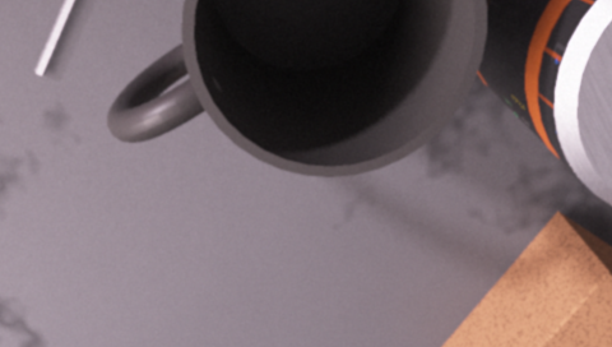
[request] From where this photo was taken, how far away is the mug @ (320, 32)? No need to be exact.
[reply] 32 cm.
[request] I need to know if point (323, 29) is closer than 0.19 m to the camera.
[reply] No.
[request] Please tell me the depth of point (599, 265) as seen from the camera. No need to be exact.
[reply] 31 cm.
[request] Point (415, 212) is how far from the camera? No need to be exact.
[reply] 35 cm.
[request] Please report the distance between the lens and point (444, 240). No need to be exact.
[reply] 36 cm.
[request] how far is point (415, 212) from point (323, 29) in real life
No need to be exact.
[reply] 8 cm.
